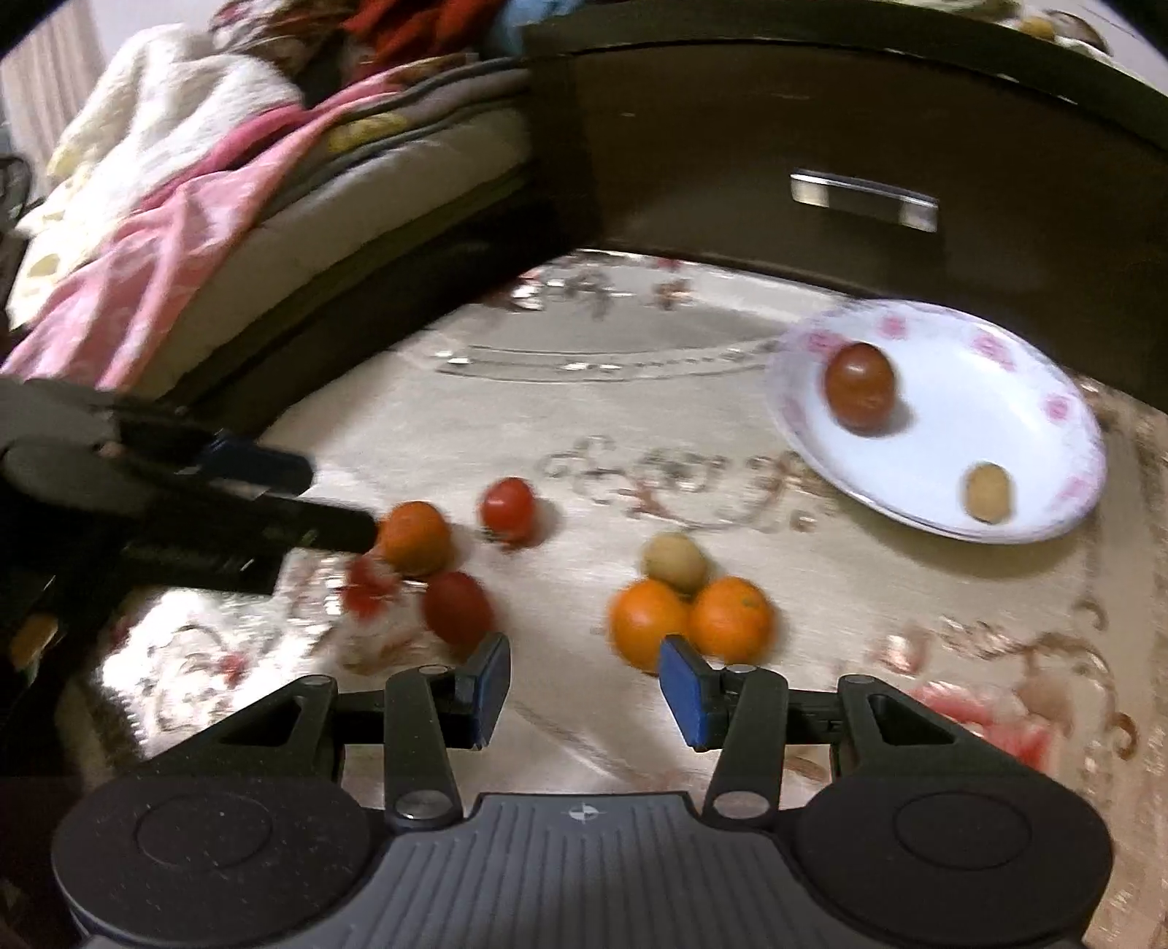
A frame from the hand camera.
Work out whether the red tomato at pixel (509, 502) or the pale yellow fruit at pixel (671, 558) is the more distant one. The red tomato.
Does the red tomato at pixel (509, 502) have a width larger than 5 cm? No.
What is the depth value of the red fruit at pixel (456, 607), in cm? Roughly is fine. 20 cm.
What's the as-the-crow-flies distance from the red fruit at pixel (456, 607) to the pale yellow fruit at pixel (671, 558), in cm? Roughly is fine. 8 cm.
